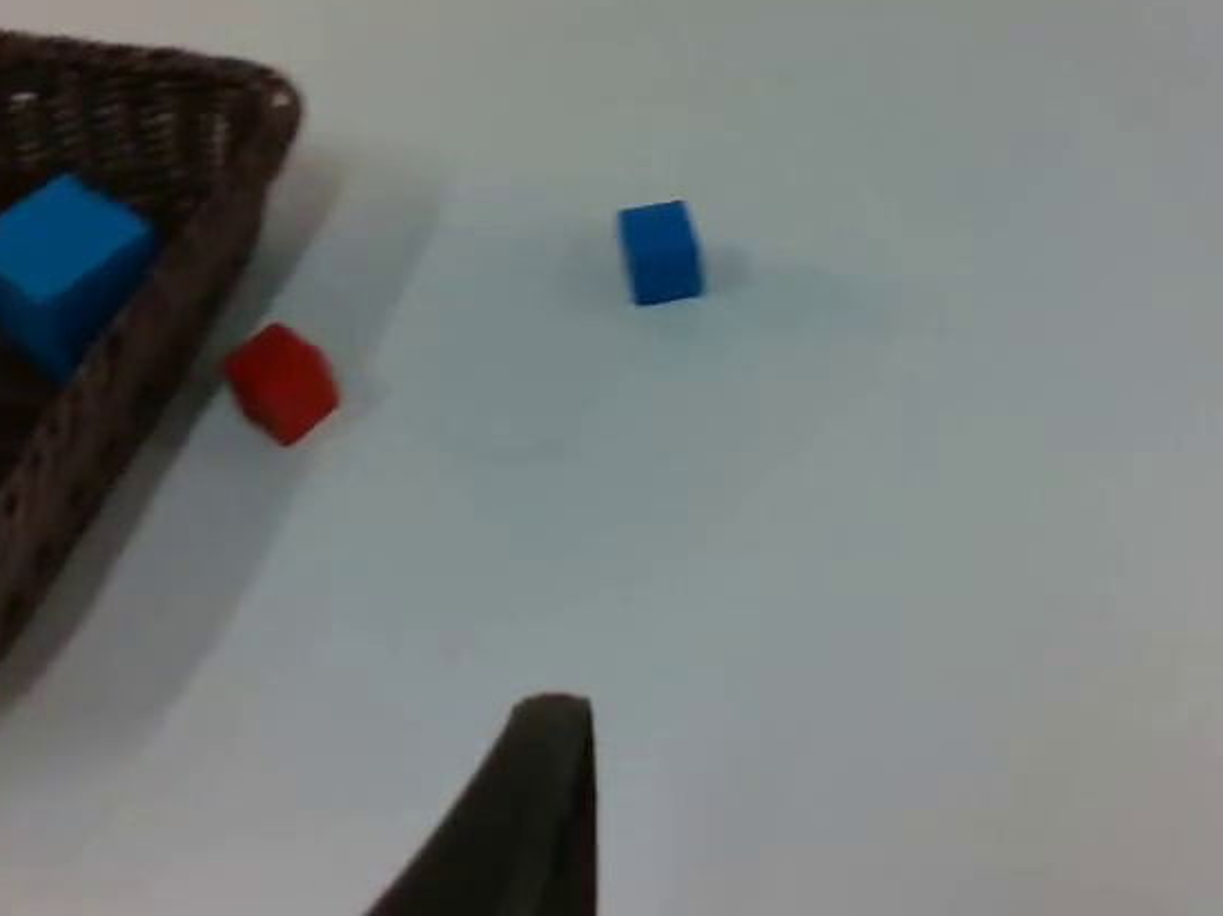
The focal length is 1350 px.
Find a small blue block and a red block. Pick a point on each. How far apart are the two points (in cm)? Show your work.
Small blue block: pixel (658, 252), depth ≈ 53.2 cm
Red block: pixel (281, 384), depth ≈ 49.7 cm
Offset in the image plane ≈ 14.7 cm
Depth offset = 53.2 - 49.7 = 3.5 cm
Straight-line distance = √(offset in the image plane² + depth offset²) = √(14.7² + 3.5²) = 15.1 cm
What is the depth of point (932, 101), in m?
0.625
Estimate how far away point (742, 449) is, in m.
0.499
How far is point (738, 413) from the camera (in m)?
0.510
